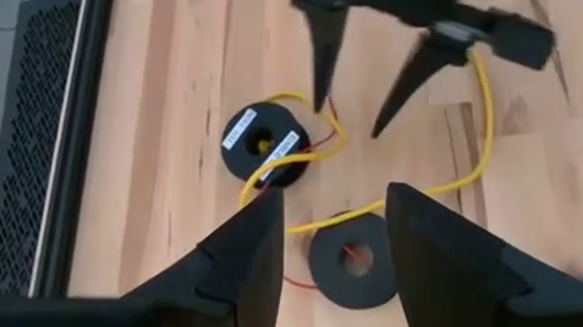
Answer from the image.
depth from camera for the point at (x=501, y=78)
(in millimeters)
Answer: Roughly 365 millimeters
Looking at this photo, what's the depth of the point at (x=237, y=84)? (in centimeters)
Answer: Roughly 43.2 centimeters
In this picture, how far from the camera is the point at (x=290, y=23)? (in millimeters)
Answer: Roughly 433 millimeters
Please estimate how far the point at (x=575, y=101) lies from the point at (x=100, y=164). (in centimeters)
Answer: Roughly 41.4 centimeters
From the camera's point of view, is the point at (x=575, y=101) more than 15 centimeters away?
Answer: Yes
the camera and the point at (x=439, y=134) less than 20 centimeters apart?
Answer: No
